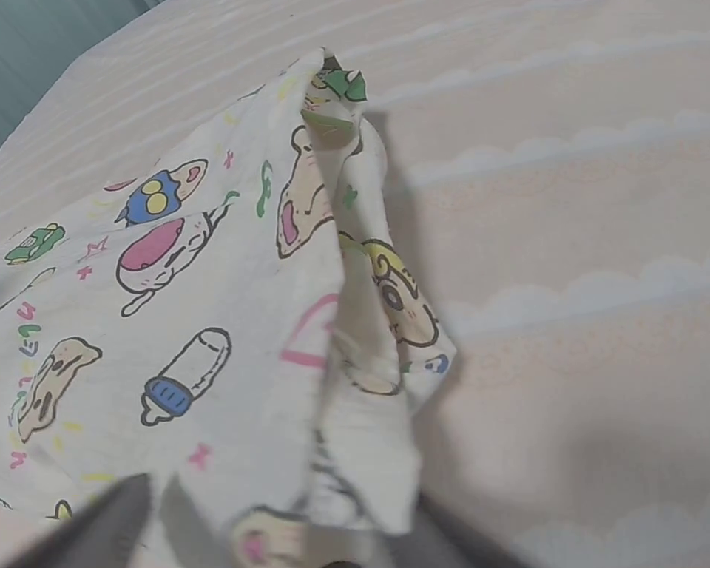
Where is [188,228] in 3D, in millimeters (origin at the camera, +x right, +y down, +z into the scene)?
(-67, -23, 145)

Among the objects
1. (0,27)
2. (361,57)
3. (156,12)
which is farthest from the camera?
(0,27)

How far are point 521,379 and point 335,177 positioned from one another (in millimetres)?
89

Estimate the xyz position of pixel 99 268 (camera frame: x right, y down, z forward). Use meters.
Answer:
(-0.109, -0.007, 0.141)

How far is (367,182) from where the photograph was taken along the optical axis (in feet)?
0.422

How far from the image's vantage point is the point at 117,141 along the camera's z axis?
336 millimetres

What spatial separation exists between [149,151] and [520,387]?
1.057 feet

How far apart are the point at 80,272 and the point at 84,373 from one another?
0.053 m

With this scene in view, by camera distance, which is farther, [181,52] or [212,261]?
[181,52]

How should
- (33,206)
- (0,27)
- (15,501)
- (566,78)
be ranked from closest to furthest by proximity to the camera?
(15,501)
(566,78)
(33,206)
(0,27)

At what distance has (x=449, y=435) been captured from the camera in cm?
11.6

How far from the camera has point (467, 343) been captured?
0.131 metres

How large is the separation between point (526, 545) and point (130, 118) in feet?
1.577

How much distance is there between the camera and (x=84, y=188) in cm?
30.0

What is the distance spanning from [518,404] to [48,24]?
2.096 metres

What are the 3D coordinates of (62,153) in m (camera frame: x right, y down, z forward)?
(-0.381, -0.181, 0.397)

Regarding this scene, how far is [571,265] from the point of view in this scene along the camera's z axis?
0.137 m

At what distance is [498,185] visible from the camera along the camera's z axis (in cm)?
16.6

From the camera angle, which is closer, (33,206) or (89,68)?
(33,206)

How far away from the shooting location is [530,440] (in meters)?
0.109

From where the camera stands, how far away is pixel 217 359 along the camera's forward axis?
0.110 m

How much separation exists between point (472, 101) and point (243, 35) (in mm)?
331

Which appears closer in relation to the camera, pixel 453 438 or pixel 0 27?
pixel 453 438
